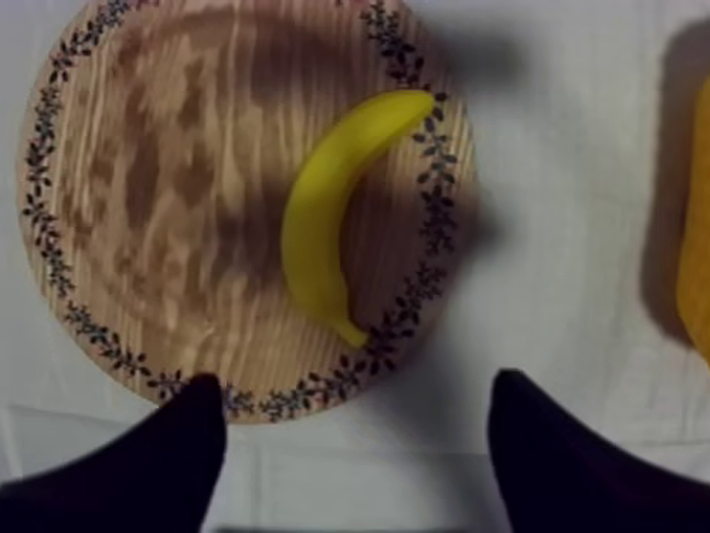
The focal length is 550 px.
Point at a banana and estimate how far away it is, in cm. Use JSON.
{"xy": [387, 115], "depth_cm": 27.5}
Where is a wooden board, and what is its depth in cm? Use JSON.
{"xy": [192, 91], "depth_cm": 31.2}
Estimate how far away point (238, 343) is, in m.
0.34
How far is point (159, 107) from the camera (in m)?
0.32
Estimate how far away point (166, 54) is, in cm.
30.8
